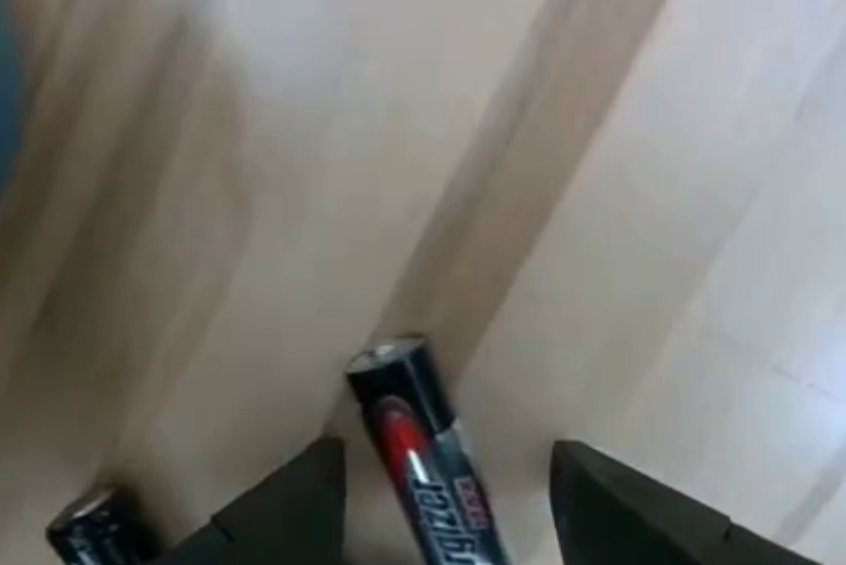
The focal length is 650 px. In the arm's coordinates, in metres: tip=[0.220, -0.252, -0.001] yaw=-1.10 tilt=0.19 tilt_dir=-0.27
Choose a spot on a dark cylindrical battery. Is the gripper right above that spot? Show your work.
Dark cylindrical battery: at (412, 426)
Going straight down, the gripper lands at: (445, 479)
Error right in the picture ≈ -0.007 m
Error up in the picture ≈ 0.011 m
Picture right, in the arm's axes = (cos(yaw), sin(yaw)) = (cos(-1.10), sin(-1.10)) = (0.454, -0.891)
Picture up, in the arm's axes = (-sin(yaw), cos(yaw)) = (0.891, 0.454)
Move = error right * picture right + error up * picture up = -0.007 * (0.454, -0.891) + 0.011 * (0.891, 0.454) = (0.007, 0.011) m
Target = tip + move = (0.220, -0.252) + (0.007, 0.011) = (0.227, -0.241) m
Distance to move = sqrt(0.007^2 + 0.011^2) = 0.013 m
Lined up (within 0.02 m)? 0.013 < 0.02, so yes
